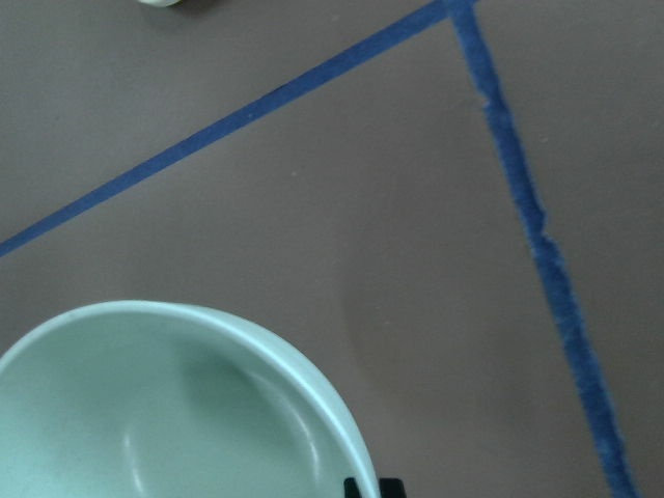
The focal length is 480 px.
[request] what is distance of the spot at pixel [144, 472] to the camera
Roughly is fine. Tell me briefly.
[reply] Estimated at 20 cm.
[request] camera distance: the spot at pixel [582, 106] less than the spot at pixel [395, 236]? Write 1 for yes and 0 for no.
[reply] 1
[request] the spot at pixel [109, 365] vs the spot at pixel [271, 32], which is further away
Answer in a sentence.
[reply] That would be the spot at pixel [271, 32].
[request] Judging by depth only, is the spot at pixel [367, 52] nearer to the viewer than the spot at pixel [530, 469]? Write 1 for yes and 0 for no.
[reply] 0
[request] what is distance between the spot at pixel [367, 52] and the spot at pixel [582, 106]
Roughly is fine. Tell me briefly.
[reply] About 9 cm apart.
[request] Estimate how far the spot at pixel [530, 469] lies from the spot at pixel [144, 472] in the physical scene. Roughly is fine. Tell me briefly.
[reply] About 16 cm.
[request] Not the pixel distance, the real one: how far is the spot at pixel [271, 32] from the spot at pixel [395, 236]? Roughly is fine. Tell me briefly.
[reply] Around 12 cm.
